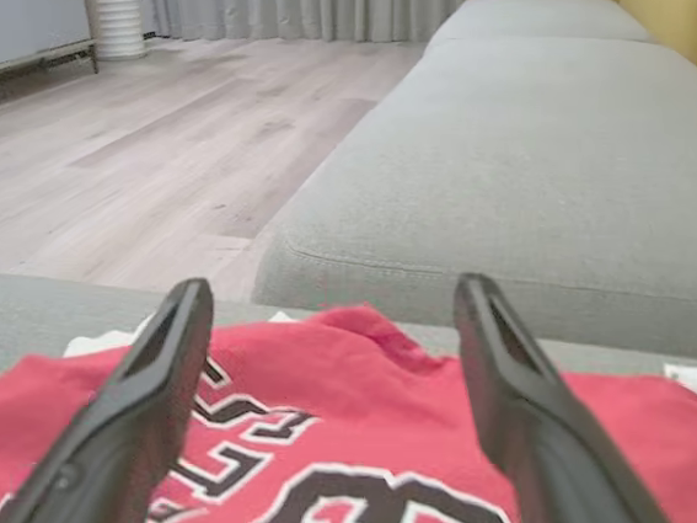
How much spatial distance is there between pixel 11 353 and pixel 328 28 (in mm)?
3448

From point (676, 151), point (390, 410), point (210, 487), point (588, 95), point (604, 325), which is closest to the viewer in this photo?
point (210, 487)

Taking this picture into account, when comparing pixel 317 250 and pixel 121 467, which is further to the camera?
pixel 317 250

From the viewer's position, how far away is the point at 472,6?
78.68 inches

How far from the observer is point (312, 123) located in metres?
2.00

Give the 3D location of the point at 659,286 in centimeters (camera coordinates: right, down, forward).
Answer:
(23.5, 1.9, 46.6)

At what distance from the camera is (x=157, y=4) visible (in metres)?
3.65

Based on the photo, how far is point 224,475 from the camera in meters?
0.23

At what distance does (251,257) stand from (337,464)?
98.6 centimetres

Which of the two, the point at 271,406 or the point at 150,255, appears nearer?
the point at 271,406

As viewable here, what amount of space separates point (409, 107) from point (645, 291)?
47.2cm

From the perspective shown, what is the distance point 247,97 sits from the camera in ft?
7.63

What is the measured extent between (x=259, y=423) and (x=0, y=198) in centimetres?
150.8

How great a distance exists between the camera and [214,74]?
275.7 cm

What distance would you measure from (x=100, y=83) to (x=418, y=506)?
2.80 metres

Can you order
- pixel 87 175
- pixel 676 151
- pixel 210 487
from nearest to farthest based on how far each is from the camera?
pixel 210 487, pixel 676 151, pixel 87 175

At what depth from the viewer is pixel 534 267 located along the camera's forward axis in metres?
0.49

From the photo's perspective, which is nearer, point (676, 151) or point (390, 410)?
point (390, 410)

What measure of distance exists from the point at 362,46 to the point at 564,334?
3.09m

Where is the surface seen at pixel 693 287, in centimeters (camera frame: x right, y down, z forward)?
(25.9, 1.9, 46.3)

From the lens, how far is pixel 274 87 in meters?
2.46

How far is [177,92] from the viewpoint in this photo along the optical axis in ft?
7.96

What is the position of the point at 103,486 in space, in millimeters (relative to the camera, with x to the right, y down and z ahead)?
(-29, 27, 71)
